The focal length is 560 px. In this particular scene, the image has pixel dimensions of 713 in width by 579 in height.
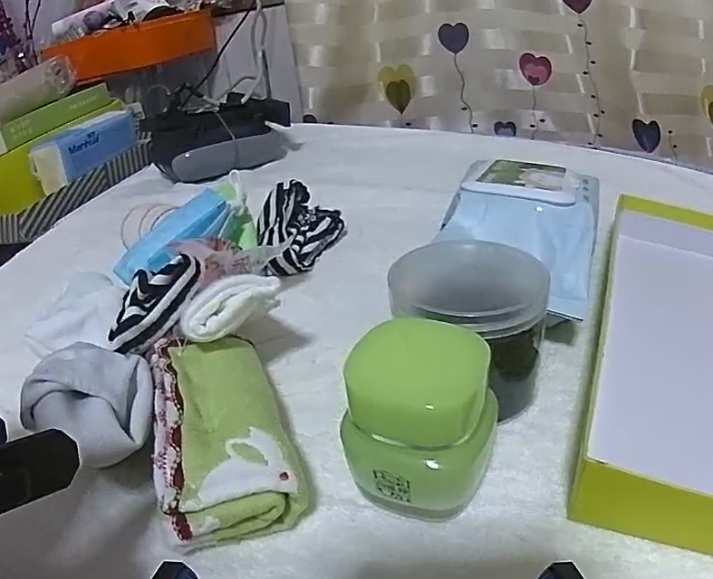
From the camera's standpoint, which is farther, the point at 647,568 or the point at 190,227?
the point at 190,227

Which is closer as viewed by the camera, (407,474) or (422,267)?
(407,474)

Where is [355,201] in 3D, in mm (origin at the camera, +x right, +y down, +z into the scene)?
(-1, -77, 478)

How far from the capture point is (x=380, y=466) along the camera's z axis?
184 mm

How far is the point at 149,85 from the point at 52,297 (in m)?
0.588

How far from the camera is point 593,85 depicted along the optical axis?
73.6 cm

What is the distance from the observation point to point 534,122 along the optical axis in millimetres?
775

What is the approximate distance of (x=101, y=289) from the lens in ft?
1.001

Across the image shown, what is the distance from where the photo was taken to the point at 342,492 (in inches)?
8.18

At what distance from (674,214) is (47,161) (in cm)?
66.3

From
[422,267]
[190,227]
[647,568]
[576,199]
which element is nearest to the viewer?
[647,568]

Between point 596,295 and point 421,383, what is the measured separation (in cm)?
18.7

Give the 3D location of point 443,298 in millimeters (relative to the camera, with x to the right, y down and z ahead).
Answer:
(34, 3, 220)

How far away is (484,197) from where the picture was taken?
0.941 feet

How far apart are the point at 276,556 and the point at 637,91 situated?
0.731 m

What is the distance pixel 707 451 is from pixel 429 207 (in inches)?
11.72

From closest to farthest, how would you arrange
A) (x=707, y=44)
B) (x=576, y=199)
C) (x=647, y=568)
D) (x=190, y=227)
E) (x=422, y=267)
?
(x=647, y=568)
(x=422, y=267)
(x=576, y=199)
(x=190, y=227)
(x=707, y=44)

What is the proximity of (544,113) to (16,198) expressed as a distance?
28.40 inches

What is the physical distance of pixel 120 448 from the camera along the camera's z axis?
18.8 cm

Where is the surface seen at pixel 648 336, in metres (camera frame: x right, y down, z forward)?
(0.159, 0.019, 0.276)

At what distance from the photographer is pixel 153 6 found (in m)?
0.804

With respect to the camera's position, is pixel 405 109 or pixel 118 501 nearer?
pixel 118 501

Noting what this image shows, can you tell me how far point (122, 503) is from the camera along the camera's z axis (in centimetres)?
21.0
